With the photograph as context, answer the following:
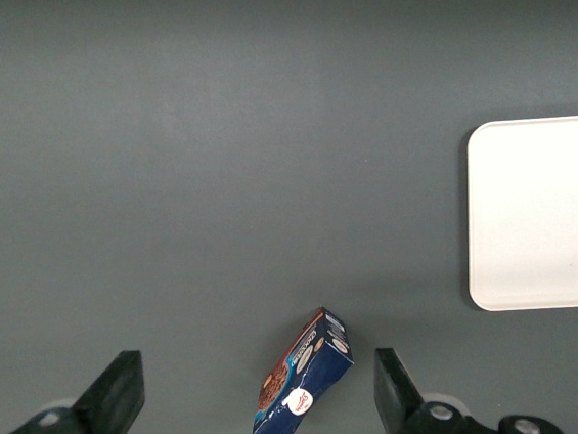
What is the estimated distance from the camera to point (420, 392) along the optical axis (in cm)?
46.3

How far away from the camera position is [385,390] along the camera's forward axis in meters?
0.128

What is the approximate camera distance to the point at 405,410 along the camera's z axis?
109 mm

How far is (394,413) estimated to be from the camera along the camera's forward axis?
116 mm

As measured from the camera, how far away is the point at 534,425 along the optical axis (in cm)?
9.2

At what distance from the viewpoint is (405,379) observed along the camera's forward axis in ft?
0.397

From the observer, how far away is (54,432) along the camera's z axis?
97 mm
